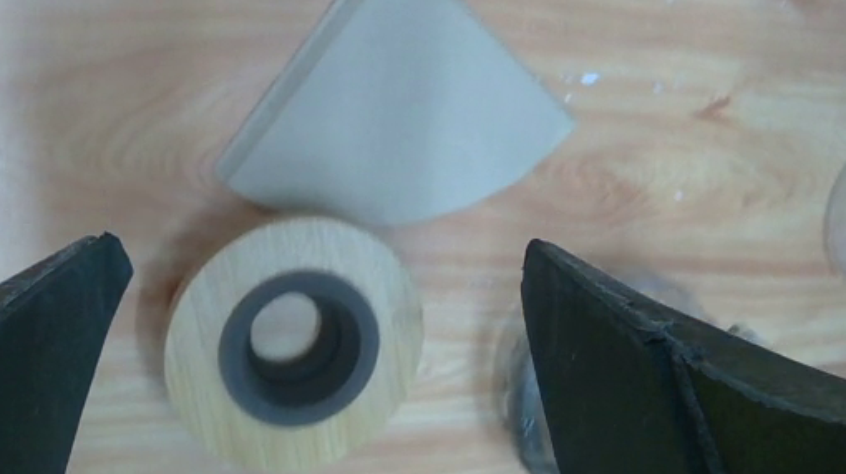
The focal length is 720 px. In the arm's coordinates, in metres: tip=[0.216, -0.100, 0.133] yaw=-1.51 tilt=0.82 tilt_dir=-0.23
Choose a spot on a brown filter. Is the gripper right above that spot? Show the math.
Brown filter: pixel (405, 101)
Spot straight below the gripper: (215, 171)
Error right in the picture ≈ 0.077 m
Error up in the picture ≈ 0.026 m
Picture right, in the arm's axes = (cos(yaw), sin(yaw)) = (cos(-1.51), sin(-1.51)) = (0.061, -0.998)
Picture up, in the arm's axes = (-sin(yaw), cos(yaw)) = (0.998, 0.061)
Move = error right × picture right + error up × picture up = 0.077 × (0.061, -0.998) + 0.026 × (0.998, 0.061) = (0.031, -0.075) m
Goal = tip + move = (0.216, -0.100) + (0.031, -0.075) = (0.247, -0.175) m
Length of the move = √(0.031² + (-0.075)²) = 0.081 m
Lined up (within 0.02 m)? 0.081 ≥ 0.02, so no
